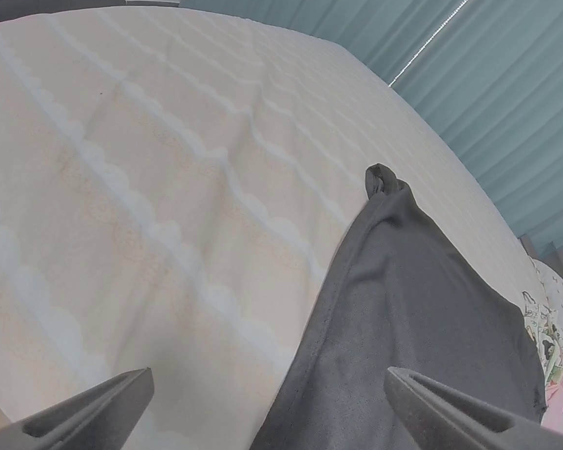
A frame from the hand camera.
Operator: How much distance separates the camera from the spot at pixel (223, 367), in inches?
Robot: approx. 4.6 inches
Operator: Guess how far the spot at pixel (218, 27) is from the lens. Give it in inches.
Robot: approx. 16.7 inches
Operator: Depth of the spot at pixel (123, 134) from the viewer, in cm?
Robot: approx. 16.6 centimetres
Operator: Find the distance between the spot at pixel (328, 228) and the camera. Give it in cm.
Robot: approx. 22.7 centimetres
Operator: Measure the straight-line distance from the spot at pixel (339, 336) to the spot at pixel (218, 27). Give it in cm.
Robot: approx. 56.3 centimetres
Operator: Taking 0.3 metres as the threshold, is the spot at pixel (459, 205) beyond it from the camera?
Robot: yes
